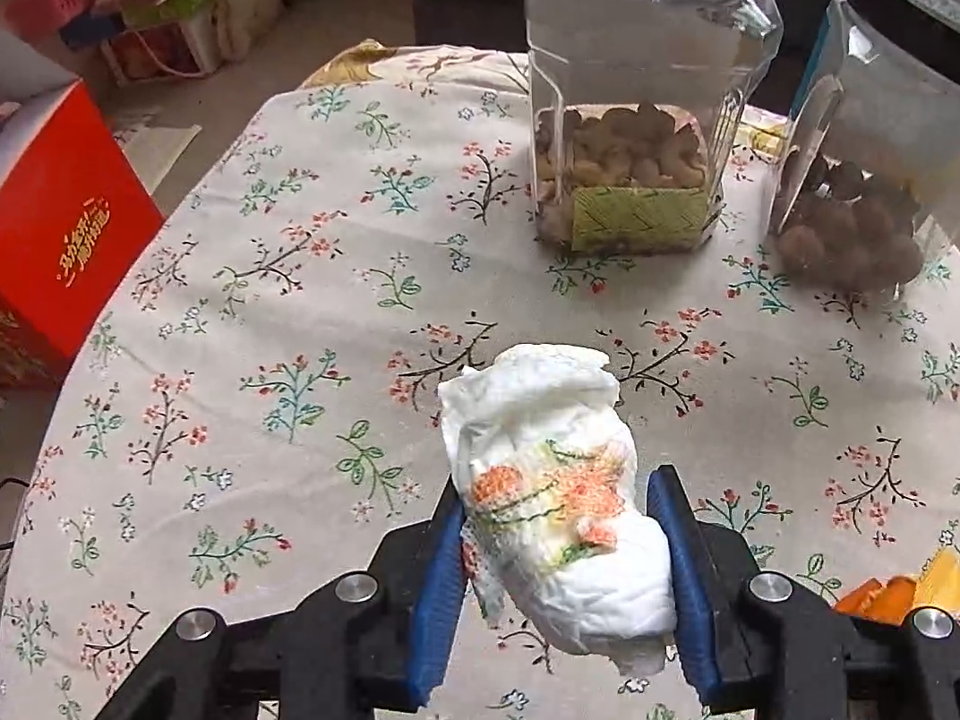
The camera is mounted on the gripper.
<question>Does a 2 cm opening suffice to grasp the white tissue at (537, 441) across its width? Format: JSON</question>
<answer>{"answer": false}</answer>
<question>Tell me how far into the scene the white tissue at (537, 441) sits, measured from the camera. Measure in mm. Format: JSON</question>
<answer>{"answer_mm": 98}</answer>
